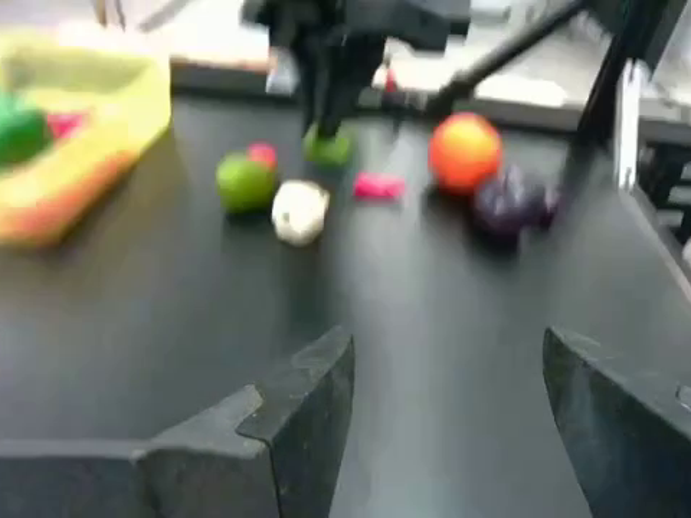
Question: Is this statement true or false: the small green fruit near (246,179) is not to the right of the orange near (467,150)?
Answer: True.

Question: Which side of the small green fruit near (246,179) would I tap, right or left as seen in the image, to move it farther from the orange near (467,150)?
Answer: Right.

